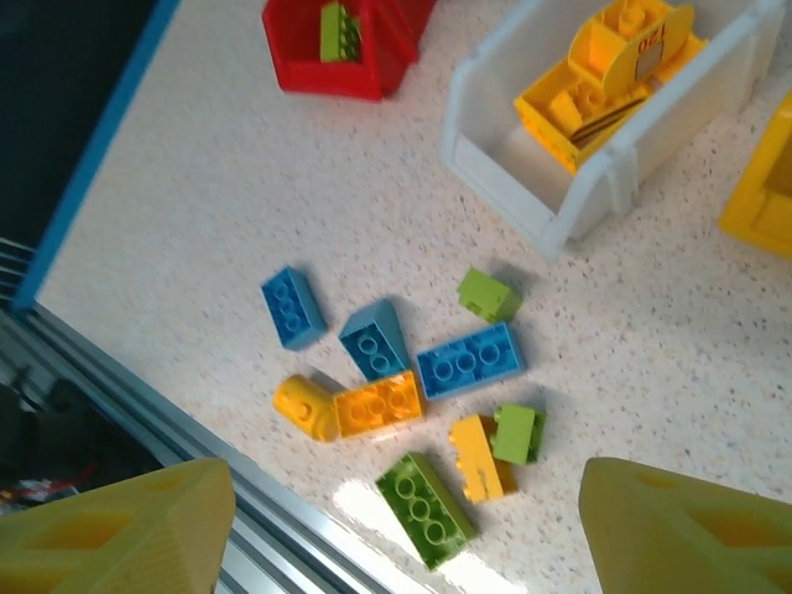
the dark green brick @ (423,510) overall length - 0.064 meters
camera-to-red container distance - 0.419 meters
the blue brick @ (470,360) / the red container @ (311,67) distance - 0.290 meters
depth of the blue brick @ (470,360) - 0.316 meters
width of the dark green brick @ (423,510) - 0.037 meters
